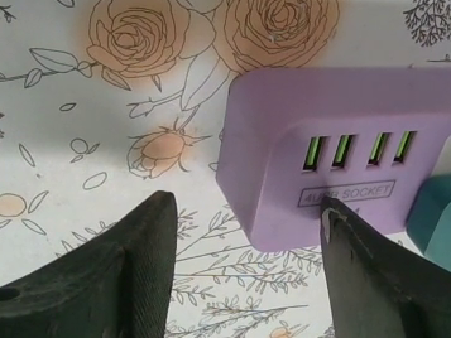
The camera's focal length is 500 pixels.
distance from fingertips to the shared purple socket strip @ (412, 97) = 2.4 inches
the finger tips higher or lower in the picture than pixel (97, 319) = higher
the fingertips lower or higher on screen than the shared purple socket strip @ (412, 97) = lower
